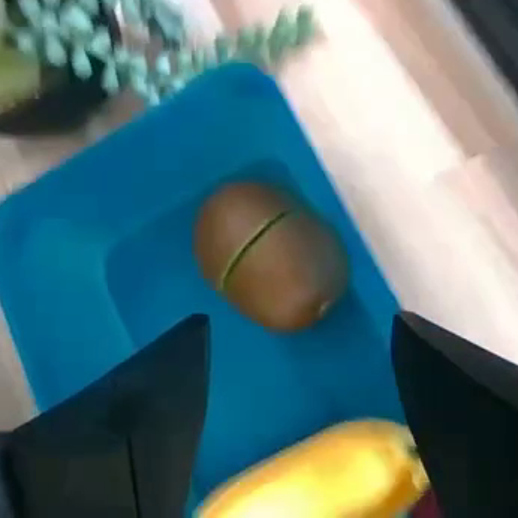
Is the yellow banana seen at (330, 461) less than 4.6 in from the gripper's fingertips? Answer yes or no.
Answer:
Yes.
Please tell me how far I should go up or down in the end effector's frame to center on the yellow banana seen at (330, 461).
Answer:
2.9 in down.
